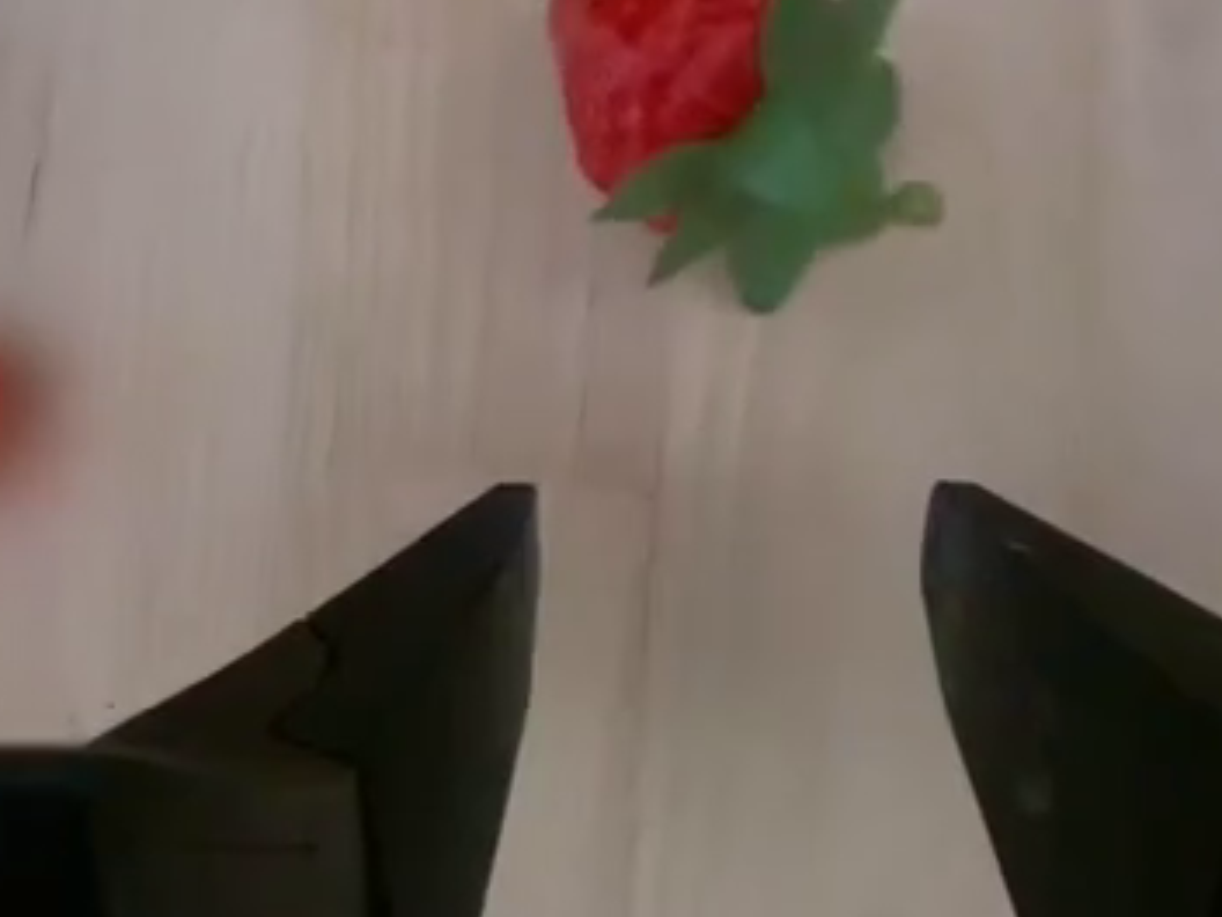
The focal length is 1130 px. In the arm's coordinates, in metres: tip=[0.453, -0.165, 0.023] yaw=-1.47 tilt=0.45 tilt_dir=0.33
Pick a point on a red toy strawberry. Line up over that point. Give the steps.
Red toy strawberry: at (723, 74)
Spot straight below the gripper: (733, 526)
Error right in the image ≈ 0.000 m
Error up in the image ≈ 0.043 m
Image right, in the arm's axes = (cos(yaw), sin(yaw)) = (cos(-1.47), sin(-1.47)) = (0.101, -0.995)
Image up, in the arm's axes = (-sin(yaw), cos(yaw)) = (0.995, 0.101)
Move = error right × image right + error up × image up = 0.000 × (0.101, -0.995) + 0.043 × (0.995, 0.101) = (0.043, 0.004) m
Goal = tip + move = (0.453, -0.165) + (0.043, 0.004) = (0.496, -0.161) m
Distance to move = √(0.043² + 0.004²) = 0.043 m
Lined up before moving (within 0.02 m)? 0.043 ≥ 0.02, so no
